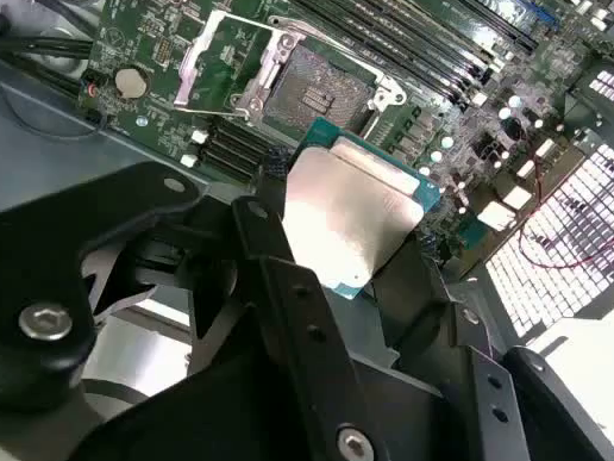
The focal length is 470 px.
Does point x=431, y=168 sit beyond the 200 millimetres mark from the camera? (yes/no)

Yes.

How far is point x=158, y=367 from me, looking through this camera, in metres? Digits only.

0.405

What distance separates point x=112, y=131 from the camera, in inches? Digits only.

13.2

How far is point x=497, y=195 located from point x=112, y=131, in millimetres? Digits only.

278

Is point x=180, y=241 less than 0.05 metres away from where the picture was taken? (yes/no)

No.

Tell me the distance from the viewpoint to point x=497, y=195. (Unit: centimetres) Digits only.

33.6

